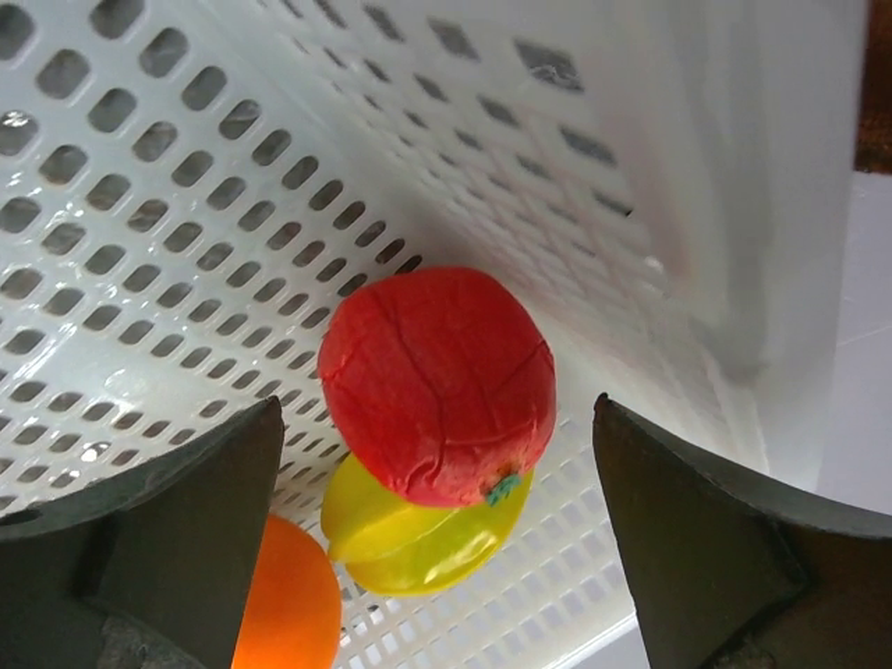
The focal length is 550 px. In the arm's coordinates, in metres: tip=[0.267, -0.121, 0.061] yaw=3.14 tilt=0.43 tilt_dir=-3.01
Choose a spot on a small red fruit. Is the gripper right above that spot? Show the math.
Small red fruit: at (439, 382)
Spot straight below the gripper: (436, 411)
Error right in the image ≈ -0.001 m
Error up in the image ≈ 0.019 m
Image right, in the arm's axes = (cos(yaw), sin(yaw)) = (cos(3.14), sin(3.14)) = (-1.000, 0.002)
Image up, in the arm's axes = (-sin(yaw), cos(yaw)) = (-0.002, -1.000)
Move = error right · image right + error up · image up = -0.001 · (-1.000, 0.002) + 0.019 · (-0.002, -1.000) = (0.001, -0.019) m
Goal = tip + move = (0.267, -0.121) + (0.001, -0.019) = (0.268, -0.140) m
Distance to move = √(0.001² + (-0.019)²) = 0.019 m
Lined up (within 0.02 m)? 0.019 < 0.02, so yes
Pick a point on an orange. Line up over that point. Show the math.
Orange: at (286, 601)
Spot straight below the gripper: (436, 411)
Error right in the image ≈ -0.058 m
Error up in the image ≈ -0.066 m
Image right, in the arm's axes = (cos(yaw), sin(yaw)) = (cos(3.14), sin(3.14)) = (-1.000, 0.002)
Image up, in the arm's axes = (-sin(yaw), cos(yaw)) = (-0.002, -1.000)
Move = error right · image right + error up · image up = -0.058 · (-1.000, 0.002) + (-0.066) · (-0.002, -1.000) = (0.058, 0.066) m
Goal = tip + move = (0.267, -0.121) + (0.058, 0.066) = (0.325, -0.055) m
Distance to move = √(0.058² + 0.066²) = 0.088 m
Lined up before moving (within 0.02 m)? 0.088 ≥ 0.02, so no
